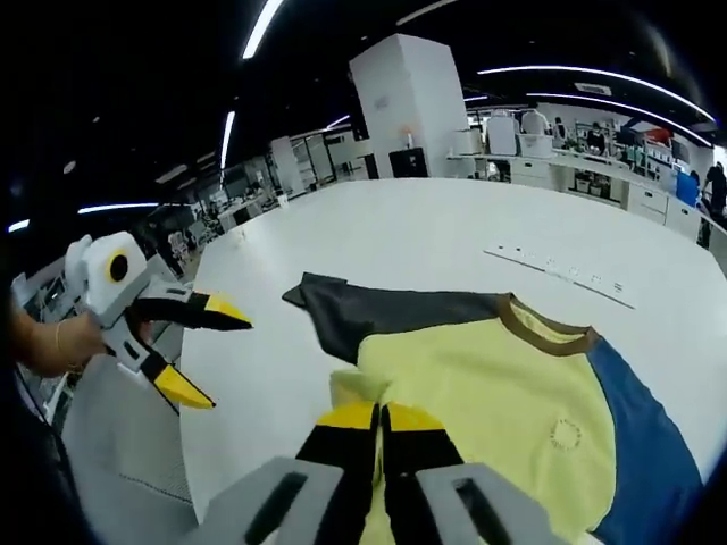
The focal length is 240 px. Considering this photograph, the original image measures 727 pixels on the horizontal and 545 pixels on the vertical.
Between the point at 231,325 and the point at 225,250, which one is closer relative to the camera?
the point at 231,325

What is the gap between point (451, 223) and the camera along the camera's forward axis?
1.779 feet

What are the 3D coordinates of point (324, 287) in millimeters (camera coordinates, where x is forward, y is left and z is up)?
(395, 84, 6)

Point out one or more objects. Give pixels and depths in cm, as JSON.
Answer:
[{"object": "soft matt cloth garment", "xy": [499, 387], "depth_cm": 18.7}, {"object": "worktop", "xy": [454, 239], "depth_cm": 46.7}]

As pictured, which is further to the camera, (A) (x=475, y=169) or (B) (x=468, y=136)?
(A) (x=475, y=169)

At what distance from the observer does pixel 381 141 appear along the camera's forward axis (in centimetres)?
266.8

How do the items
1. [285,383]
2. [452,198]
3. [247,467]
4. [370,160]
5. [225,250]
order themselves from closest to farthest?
[247,467] → [285,383] → [452,198] → [225,250] → [370,160]

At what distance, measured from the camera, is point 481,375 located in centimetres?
20.5

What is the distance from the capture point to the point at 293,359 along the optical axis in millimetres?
287

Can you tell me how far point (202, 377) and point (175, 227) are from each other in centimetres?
622.0

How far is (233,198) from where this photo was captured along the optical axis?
475.9 centimetres

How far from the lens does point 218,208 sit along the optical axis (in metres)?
4.640

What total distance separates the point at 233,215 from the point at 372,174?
132.05 inches

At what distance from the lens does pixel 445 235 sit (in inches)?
19.24

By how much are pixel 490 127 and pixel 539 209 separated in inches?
73.42

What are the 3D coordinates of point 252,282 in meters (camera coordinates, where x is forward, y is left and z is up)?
(0.531, 0.297, 0.023)

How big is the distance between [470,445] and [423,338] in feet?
0.435

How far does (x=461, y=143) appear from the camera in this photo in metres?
2.042
